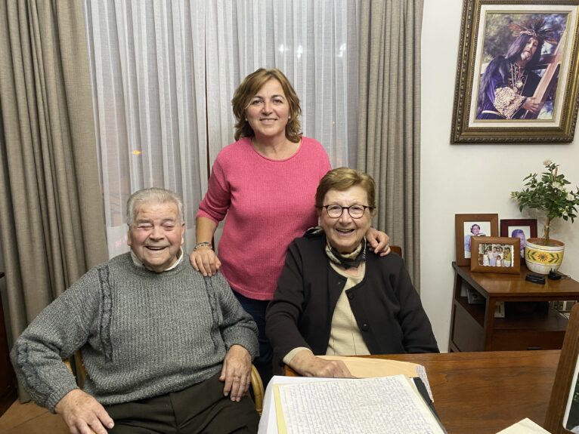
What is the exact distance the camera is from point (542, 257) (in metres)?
2.32

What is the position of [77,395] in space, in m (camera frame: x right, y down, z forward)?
(-0.64, 0.54, 1.26)

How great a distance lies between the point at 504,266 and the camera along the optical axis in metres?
2.37

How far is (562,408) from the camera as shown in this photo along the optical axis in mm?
777

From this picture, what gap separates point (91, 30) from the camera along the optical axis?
2.16 metres

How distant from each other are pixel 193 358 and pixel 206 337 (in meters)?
0.08

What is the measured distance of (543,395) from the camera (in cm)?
103

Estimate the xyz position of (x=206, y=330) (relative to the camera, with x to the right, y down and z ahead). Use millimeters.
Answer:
(-295, 404, 1481)

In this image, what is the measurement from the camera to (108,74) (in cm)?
221

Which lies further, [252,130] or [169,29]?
[169,29]

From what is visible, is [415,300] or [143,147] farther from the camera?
[143,147]

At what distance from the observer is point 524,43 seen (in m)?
2.29

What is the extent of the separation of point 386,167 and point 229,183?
965mm

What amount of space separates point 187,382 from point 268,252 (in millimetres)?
578

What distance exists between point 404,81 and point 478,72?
0.45 metres

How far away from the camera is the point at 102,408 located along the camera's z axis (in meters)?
1.26

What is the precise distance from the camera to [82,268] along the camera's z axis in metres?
2.32

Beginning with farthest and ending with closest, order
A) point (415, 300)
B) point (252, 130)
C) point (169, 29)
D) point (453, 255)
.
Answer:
1. point (453, 255)
2. point (169, 29)
3. point (252, 130)
4. point (415, 300)

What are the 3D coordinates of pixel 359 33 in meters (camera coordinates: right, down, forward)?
(0.38, -0.99, 2.24)

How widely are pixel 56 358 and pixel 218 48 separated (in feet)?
5.43

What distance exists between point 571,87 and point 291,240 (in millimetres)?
1897

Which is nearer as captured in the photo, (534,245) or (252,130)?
(252,130)

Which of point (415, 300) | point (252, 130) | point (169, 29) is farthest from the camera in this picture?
point (169, 29)
